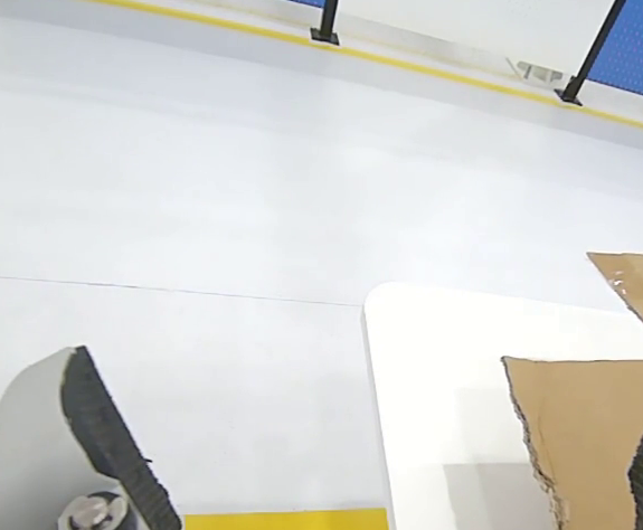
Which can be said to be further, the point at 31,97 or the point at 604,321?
the point at 31,97

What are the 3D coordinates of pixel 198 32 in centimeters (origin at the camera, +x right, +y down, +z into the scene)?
(-52.5, -99.7, 260.9)

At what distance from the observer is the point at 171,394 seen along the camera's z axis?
119.8 cm

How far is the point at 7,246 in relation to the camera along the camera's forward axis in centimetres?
143.6

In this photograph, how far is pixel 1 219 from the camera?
4.932 ft

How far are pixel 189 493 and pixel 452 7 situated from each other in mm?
2637

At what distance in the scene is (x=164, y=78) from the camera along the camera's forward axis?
2.23 m

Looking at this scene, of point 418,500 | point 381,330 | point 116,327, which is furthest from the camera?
point 116,327

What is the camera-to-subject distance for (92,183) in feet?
5.52

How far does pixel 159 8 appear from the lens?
8.941ft

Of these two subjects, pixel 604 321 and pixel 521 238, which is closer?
pixel 604 321

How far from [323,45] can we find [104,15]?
0.97 m

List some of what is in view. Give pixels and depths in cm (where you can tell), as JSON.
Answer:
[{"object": "box", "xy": [585, 454]}, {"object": "floor", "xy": [37, 208], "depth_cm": 156.0}]

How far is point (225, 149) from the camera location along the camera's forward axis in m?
1.97

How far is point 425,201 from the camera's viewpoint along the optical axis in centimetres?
199.4

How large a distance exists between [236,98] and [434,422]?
2.02 metres

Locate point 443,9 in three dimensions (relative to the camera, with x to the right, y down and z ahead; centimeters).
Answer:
(60.8, -125.7, 282.3)

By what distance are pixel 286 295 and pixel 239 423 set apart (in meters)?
0.43
